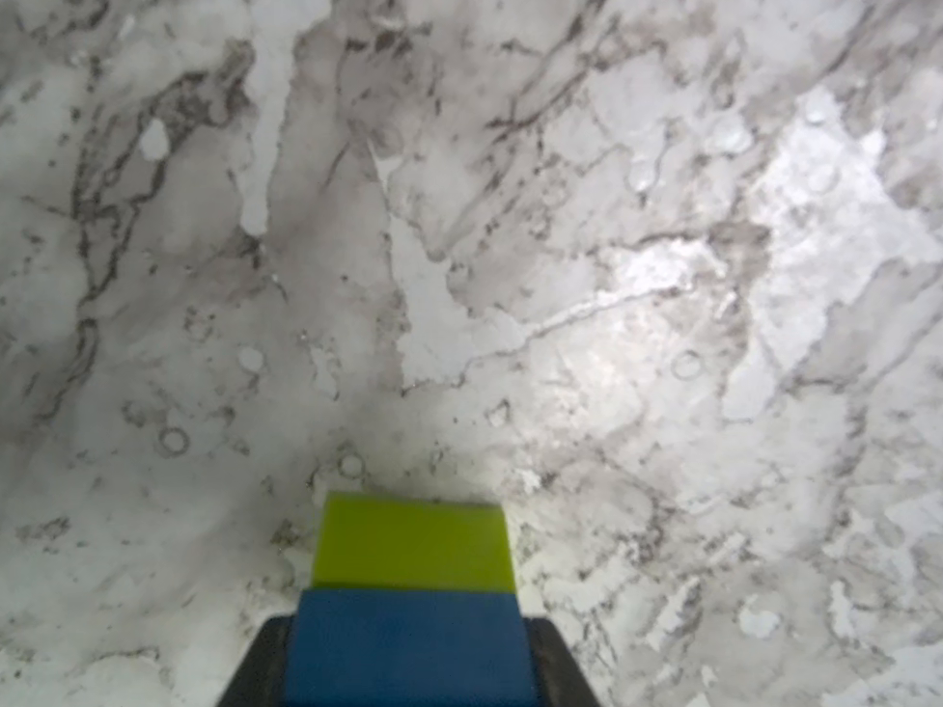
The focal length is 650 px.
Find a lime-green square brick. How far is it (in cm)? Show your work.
Position in the image: (405, 545)
Edge pixels: (319, 540), (509, 545)
Apparent size = √((509 - 319)² + (545 - 540)²) = 190 px
True size ≈ 2.9 cm
Distance from the camera = focal length · true size / apparent size = 650 · 2.9 / 190 = 9.9 cm
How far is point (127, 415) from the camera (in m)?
0.104
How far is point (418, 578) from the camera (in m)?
0.091
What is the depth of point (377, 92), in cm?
8.6
